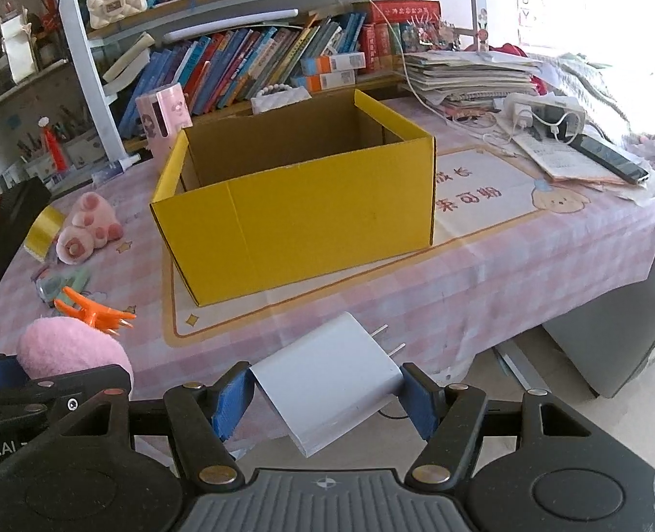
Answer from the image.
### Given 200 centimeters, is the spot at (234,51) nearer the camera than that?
Yes

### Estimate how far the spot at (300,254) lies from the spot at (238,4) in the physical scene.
75.5 centimeters

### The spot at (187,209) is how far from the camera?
26.8 centimeters

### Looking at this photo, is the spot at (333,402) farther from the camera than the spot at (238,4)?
No

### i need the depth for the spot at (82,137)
75.3 centimeters

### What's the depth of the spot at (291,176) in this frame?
27.3 centimeters

